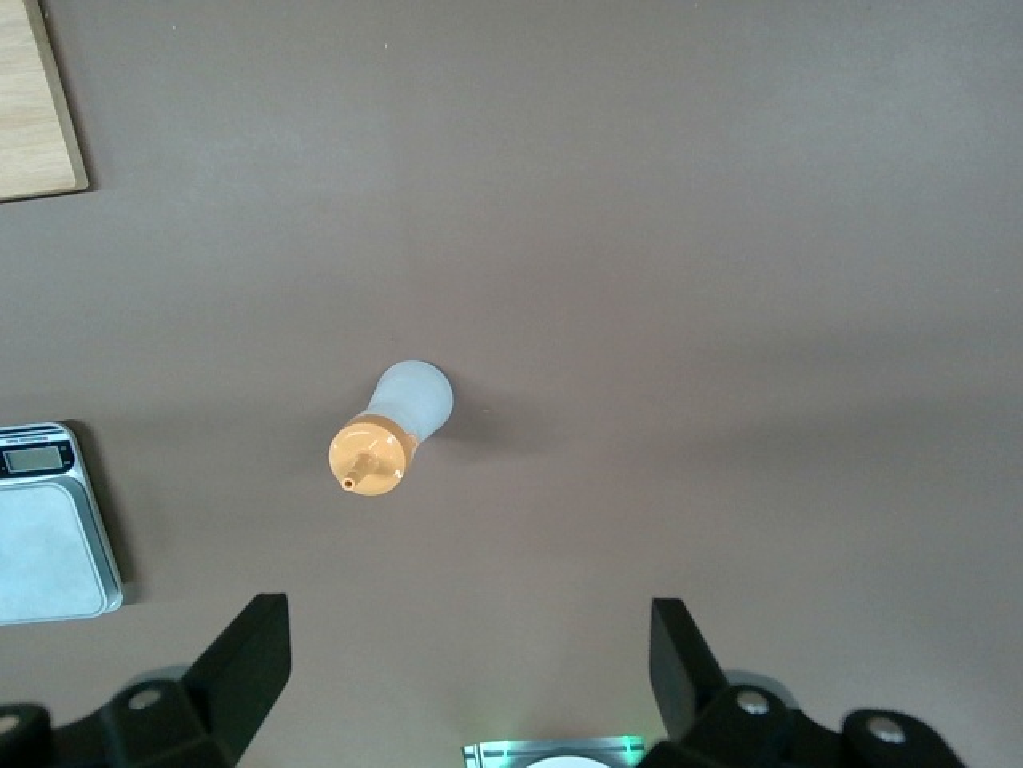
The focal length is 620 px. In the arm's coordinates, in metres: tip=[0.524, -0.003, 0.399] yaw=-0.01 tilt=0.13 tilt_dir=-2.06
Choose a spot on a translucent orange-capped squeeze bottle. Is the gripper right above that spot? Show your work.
Translucent orange-capped squeeze bottle: pixel (409, 407)
Spot straight below the gripper: (525, 349)
Offset right in the picture ≈ -0.084 m
Offset up in the picture ≈ -0.025 m
Picture right, in the arm's axes = (cos(yaw), sin(yaw)) = (cos(-0.01), sin(-0.01)) = (1.000, -0.010)
Picture up, in the arm's axes = (-sin(yaw), cos(yaw)) = (0.010, 1.000)
Move = offset right · picture right + offset up · picture up = -0.084 · (1.000, -0.010) + (-0.025) · (0.010, 1.000) = (-0.084, -0.024) m
New position = tip + move = (0.524, -0.003) + (-0.084, -0.024) = (0.440, -0.027) m
Length of the move = √((-0.084)² + (-0.024)²) = 0.087 m
Lined up (within 0.02 m)? 0.087 ≥ 0.02, so no
